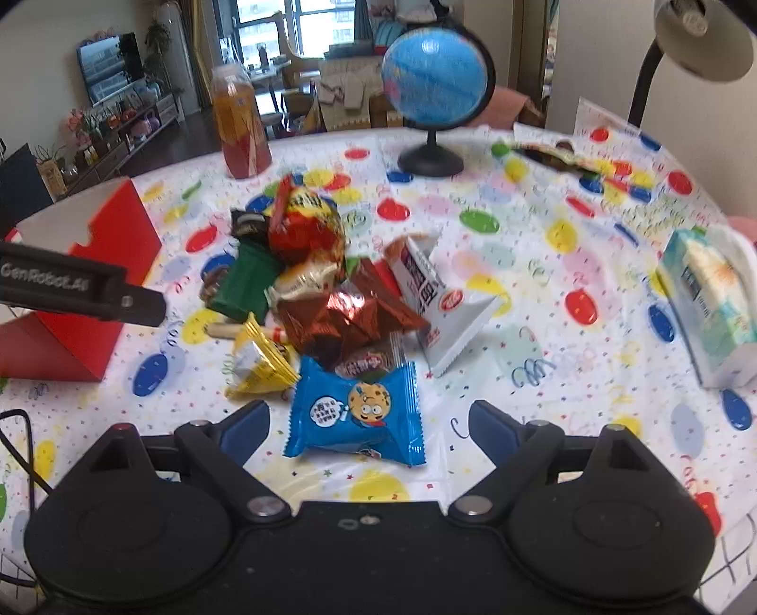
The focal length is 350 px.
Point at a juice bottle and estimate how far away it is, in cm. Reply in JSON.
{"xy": [239, 128], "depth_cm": 42.9}
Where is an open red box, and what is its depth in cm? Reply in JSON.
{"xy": [118, 237], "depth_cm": 30.3}
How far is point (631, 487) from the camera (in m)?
0.051
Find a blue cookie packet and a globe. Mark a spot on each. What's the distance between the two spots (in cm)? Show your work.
Blue cookie packet: at (355, 412), depth ≈ 20.7 cm
Globe: at (435, 76), depth ≈ 32.9 cm
Gap across the image ≈ 34.6 cm
Depth gap = 32.9 − 20.7 = 12.2 cm
Total distance = √(gap across the image² + depth gap²) = √(34.6² + 12.2²) = 36.7 cm
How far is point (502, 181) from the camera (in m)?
0.437
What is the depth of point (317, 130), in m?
1.919
